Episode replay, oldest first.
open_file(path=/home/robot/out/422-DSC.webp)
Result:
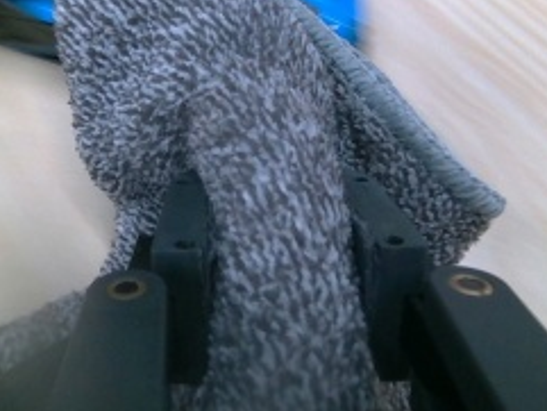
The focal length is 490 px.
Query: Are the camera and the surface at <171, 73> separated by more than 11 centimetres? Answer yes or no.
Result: No.
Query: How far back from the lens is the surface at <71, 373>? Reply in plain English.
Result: The distance from the camera to the surface at <71, 373> is 5.4 centimetres.
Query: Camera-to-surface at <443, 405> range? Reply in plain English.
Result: The camera sees the surface at <443, 405> at a depth of 6.4 centimetres.
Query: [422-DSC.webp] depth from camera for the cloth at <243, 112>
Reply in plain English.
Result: The camera is separated from the cloth at <243, 112> by 8.3 centimetres.
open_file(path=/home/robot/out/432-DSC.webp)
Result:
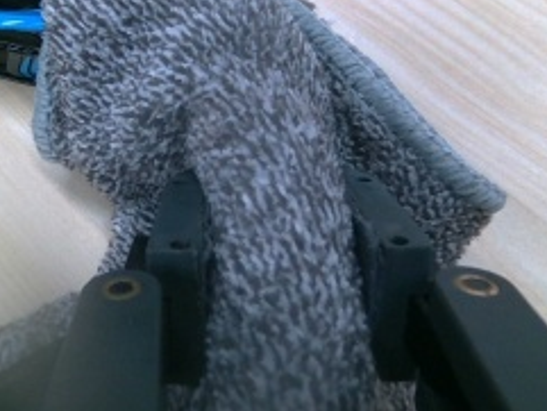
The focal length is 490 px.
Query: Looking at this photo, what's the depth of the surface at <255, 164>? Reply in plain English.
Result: From the lens, the surface at <255, 164> is about 7.9 centimetres away.
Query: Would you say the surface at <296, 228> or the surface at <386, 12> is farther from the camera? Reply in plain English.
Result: Given the surface at <296, 228> and the surface at <386, 12>, the farther one from the lens is the surface at <386, 12>.
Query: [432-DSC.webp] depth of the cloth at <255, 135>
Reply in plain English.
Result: The cloth at <255, 135> is at a depth of 8.1 centimetres.
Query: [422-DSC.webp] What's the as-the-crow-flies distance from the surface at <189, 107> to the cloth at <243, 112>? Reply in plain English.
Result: The straight-line distance between the surface at <189, 107> and the cloth at <243, 112> is 1.1 centimetres.
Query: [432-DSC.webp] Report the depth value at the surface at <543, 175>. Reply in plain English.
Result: The surface at <543, 175> sits 14.2 centimetres from the camera.
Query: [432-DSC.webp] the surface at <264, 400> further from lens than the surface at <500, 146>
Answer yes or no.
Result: No.
